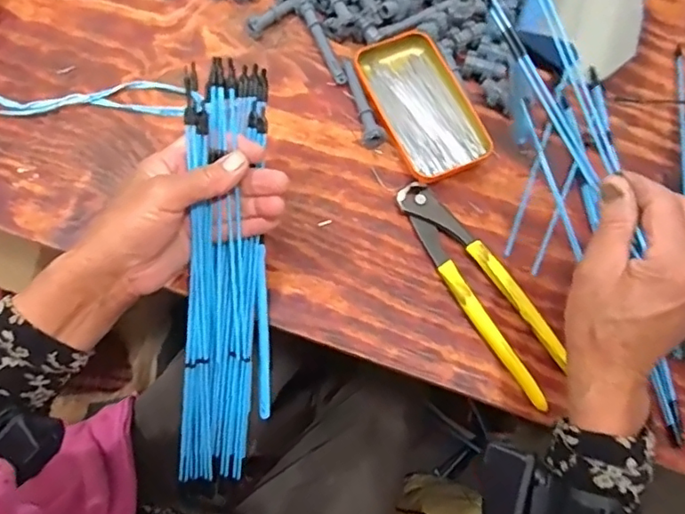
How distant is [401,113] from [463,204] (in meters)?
0.103

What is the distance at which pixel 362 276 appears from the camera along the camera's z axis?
47.8 cm

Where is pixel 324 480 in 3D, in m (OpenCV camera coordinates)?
(-0.021, 0.253, 0.651)

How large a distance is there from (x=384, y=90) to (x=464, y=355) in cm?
25.4

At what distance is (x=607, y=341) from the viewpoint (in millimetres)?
335

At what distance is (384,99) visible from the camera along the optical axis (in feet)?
1.750

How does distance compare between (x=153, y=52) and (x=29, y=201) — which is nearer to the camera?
(x=29, y=201)

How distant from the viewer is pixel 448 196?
1.682 feet

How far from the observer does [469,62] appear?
536mm

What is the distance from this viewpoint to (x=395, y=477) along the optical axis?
65.1 cm

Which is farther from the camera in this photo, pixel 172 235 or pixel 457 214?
pixel 457 214

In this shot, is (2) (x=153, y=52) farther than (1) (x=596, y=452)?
Yes

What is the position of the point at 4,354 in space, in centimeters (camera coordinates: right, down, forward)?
(-22.1, 6.4, 37.5)

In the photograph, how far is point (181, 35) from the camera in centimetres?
56.2

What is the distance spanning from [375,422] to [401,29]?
43.5 centimetres

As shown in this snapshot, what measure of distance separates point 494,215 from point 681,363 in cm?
19.0

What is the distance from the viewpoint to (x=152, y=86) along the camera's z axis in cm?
53.4

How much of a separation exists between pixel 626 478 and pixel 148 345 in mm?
932

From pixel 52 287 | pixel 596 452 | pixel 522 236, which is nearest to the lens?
pixel 596 452

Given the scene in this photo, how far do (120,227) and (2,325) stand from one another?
0.102 metres

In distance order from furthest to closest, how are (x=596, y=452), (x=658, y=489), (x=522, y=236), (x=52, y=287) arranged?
(x=658, y=489) → (x=522, y=236) → (x=52, y=287) → (x=596, y=452)

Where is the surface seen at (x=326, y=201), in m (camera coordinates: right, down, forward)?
(-0.014, -0.049, 0.504)

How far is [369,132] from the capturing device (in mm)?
506
